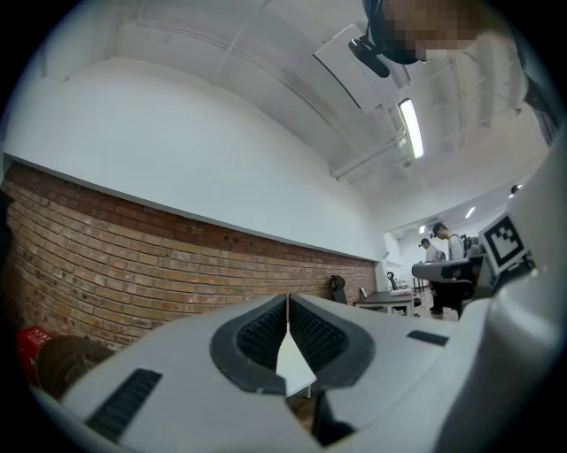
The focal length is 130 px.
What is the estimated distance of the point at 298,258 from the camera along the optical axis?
4.109 feet

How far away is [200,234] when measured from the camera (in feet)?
2.517

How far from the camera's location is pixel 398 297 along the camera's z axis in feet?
4.565

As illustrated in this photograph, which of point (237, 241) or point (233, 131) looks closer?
point (237, 241)

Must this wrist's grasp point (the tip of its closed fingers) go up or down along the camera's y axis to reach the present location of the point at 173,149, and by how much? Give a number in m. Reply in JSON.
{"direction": "up", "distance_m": 0.564}

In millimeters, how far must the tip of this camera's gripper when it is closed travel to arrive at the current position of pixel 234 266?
851

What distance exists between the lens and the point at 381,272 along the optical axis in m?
2.569

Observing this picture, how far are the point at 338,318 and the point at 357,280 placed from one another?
91.87 inches

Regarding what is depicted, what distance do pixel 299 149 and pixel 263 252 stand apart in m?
1.506

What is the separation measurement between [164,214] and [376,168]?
11.134ft

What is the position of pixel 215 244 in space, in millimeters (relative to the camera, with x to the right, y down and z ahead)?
(-466, 119, 814)

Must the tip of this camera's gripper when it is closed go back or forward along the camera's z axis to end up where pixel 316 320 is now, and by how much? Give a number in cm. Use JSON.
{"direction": "back", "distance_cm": 3.9}

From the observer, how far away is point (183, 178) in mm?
658

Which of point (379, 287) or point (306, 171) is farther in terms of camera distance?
point (379, 287)

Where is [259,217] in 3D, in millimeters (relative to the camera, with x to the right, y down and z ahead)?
(-195, -69, 943)

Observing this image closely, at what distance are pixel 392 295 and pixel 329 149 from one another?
2695 mm

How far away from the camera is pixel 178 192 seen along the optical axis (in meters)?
0.621

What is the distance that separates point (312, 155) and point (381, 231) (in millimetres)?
2533

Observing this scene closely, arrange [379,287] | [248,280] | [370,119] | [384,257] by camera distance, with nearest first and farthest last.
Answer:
[248,280]
[370,119]
[379,287]
[384,257]

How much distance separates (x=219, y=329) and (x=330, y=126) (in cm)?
242.1

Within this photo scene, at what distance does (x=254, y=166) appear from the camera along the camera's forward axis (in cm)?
106.9

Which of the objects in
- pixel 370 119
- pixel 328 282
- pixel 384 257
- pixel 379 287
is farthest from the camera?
pixel 384 257

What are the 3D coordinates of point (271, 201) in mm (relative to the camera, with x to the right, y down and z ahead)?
(-120, -209, 1070)

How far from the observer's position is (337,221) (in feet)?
5.696

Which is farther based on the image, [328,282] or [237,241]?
[328,282]

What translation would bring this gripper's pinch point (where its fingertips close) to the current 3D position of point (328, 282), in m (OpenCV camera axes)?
(0.476, 0.594, 1.320)

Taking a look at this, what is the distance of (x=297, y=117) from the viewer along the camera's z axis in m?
1.590
